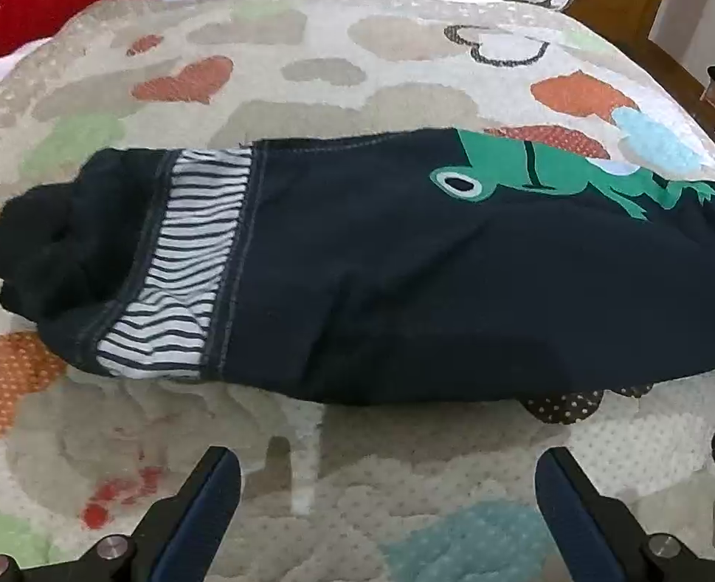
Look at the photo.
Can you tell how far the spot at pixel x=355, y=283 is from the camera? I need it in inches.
6.6 in
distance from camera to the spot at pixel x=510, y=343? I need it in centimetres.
16.0 cm
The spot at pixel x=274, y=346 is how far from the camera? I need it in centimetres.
14.3 cm
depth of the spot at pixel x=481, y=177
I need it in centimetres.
22.6 cm
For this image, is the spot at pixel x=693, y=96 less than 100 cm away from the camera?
no
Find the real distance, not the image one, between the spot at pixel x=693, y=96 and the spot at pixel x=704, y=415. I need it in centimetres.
255.6 cm
